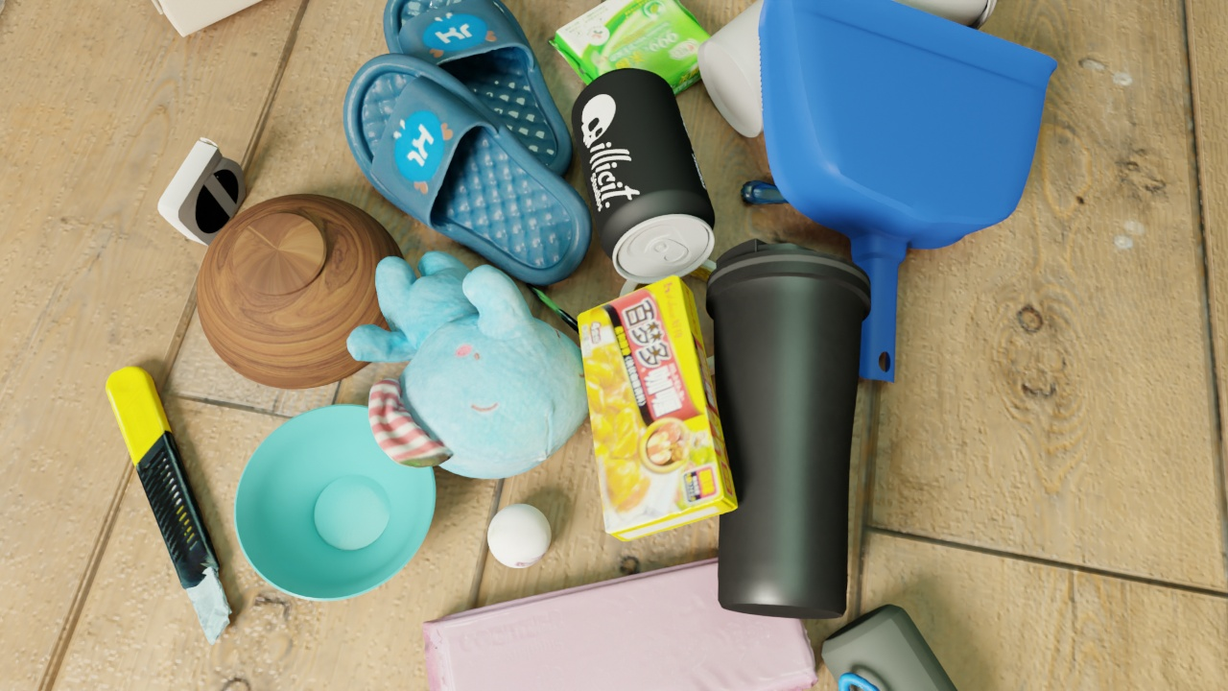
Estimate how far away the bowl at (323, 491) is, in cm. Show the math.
Opposite edges: (234, 504), (435, 504)
True size parallel to the image plane ~ 12.8 cm
Apparent size = 435 - 234 = 201 px
Focal length ~ 880 px
Distance from the camera = focal length * true size / apparent size = 880 * 12.8 / 201 = 56.0 cm
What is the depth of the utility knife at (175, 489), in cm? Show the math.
Opposite edges: (123, 367), (221, 634)
True size parallel to the image plane ~ 18.5 cm
Apparent size = sqrt((221 - 123)**2 + (634 - 367)**2) = 284 px
Distance from the camera = focal length * true size / apparent size = 880 * 18.5 / 284 = 57.3 cm
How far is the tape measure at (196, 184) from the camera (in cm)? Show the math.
Opposite edges: (228, 158), (180, 233)
True size parallel to the image plane ~ 6.4 cm
Apparent size = sqrt((228 - 180)**2 + (233 - 158)**2) = 89 px
Distance from the camera = focal length * true size / apparent size = 880 * 6.4 / 89 = 63.3 cm
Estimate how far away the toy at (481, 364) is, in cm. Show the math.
Opposite edges: (349, 352), (581, 354)
True size parallel to the image plane ~ 15.0 cm
Apparent size = sqrt((581 - 349)**2 + (354 - 352)**2) = 232 px
Distance from the camera = focal length * true size / apparent size = 880 * 15.0 / 232 = 56.9 cm
